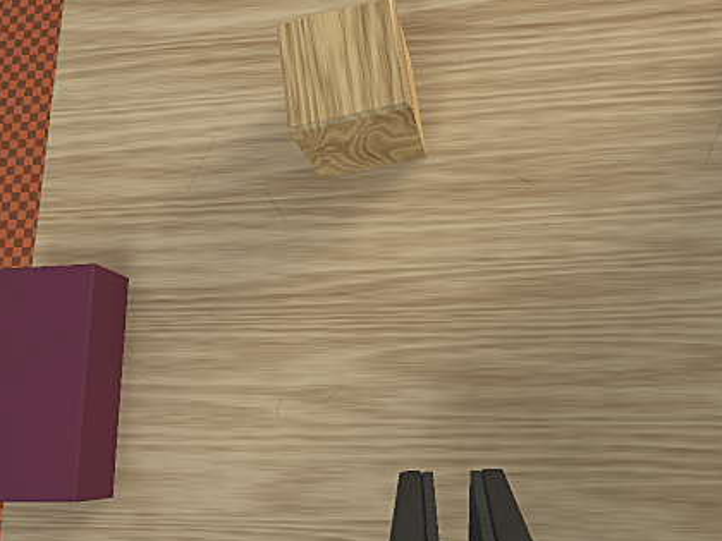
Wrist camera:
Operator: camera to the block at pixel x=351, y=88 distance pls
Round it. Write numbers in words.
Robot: Seventeen centimetres
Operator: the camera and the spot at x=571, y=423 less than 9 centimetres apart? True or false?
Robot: False
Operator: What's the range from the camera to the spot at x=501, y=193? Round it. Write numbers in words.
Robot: Nineteen centimetres
